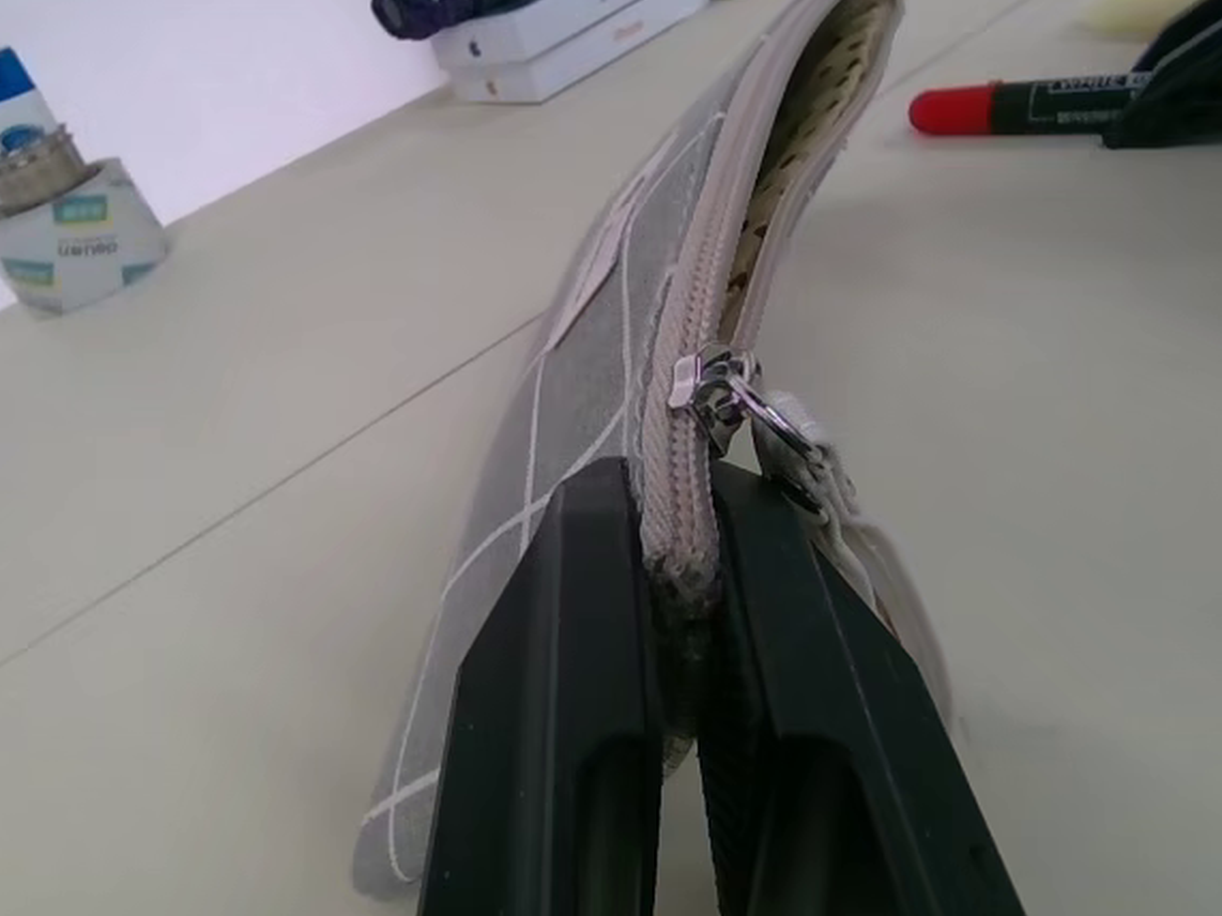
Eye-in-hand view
Measure the red marker for me, longest side. I'd say 7.4 centimetres.
Does the red marker measure wider than 3 centimetres across? No.
Can you tell how far the red marker is from the camera? Approximately 28.8 centimetres.
